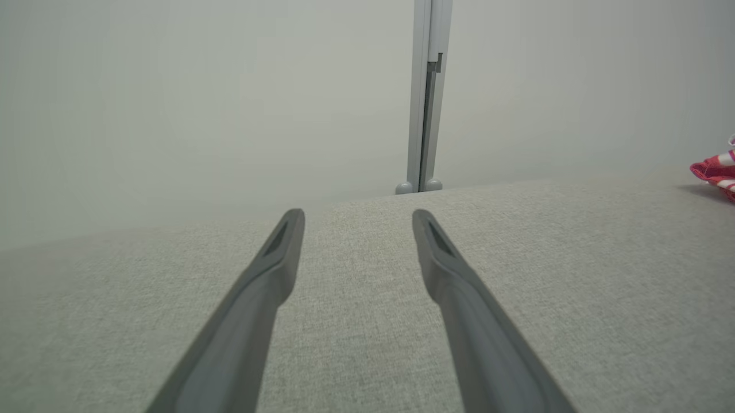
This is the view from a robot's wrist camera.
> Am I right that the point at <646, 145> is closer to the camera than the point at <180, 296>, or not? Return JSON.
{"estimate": false}
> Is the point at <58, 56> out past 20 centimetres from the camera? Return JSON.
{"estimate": true}
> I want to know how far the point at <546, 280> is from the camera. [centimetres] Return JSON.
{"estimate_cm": 19.4}
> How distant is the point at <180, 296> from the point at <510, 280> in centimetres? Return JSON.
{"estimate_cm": 23.8}
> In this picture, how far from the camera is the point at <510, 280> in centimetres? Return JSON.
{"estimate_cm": 19.7}
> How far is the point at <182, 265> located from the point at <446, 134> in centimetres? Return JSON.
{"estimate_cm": 53.5}
